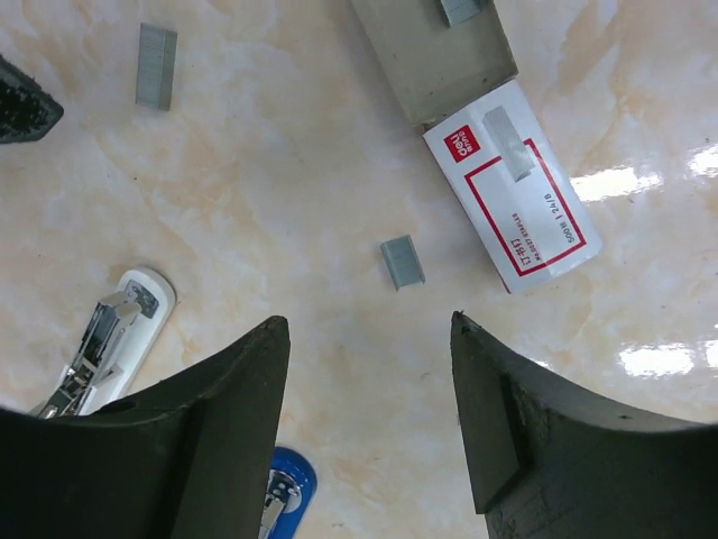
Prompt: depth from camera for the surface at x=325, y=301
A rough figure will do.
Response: approximately 21 centimeters

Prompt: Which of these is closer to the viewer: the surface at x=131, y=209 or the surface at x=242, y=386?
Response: the surface at x=242, y=386

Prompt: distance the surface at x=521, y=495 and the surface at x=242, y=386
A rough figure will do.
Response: approximately 6 centimeters

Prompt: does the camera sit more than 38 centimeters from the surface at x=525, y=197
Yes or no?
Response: no

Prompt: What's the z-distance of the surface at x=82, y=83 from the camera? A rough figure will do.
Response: approximately 21 centimeters

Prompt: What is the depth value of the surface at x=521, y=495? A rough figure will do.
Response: approximately 8 centimeters

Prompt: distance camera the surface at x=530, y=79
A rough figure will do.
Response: approximately 16 centimeters

